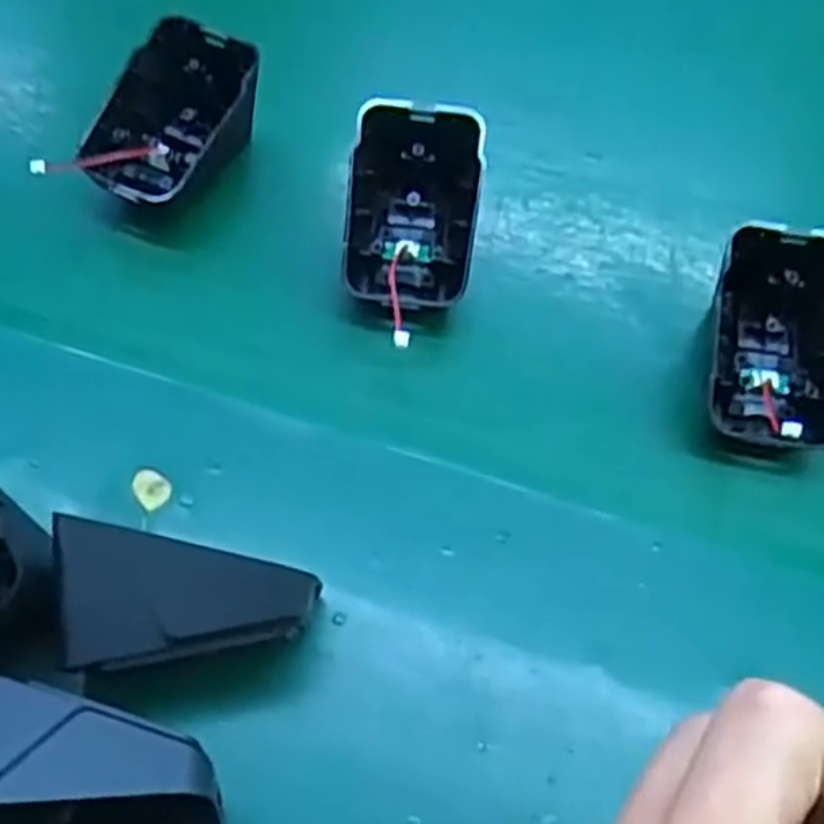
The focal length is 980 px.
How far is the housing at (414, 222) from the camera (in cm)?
34.1
